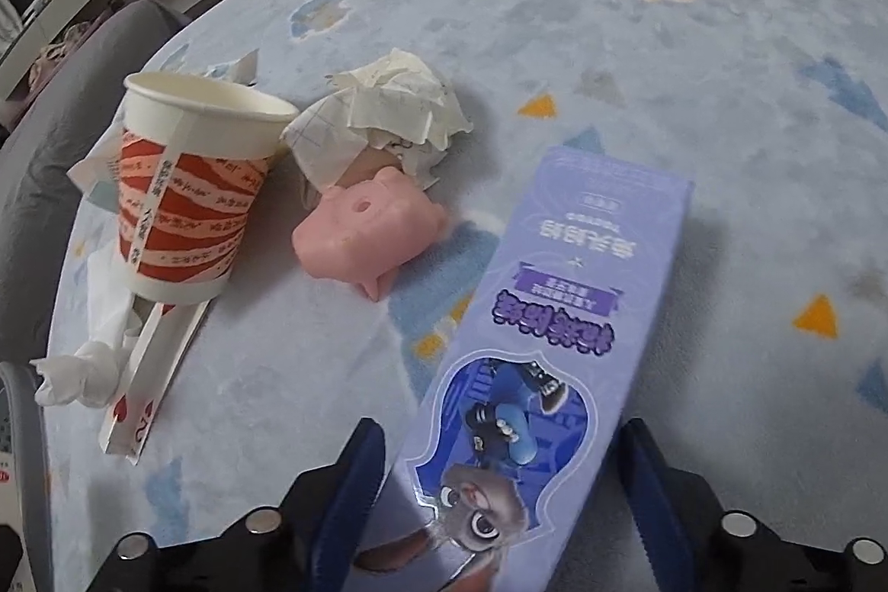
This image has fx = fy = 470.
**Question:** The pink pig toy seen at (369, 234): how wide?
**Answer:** roughly 4.4 centimeters

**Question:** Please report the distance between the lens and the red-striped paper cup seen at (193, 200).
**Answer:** roughly 13.1 centimeters

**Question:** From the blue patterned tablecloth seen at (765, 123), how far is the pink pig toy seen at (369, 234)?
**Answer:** roughly 15.6 centimeters

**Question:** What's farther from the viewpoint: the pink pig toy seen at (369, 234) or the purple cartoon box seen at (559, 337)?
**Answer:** the pink pig toy

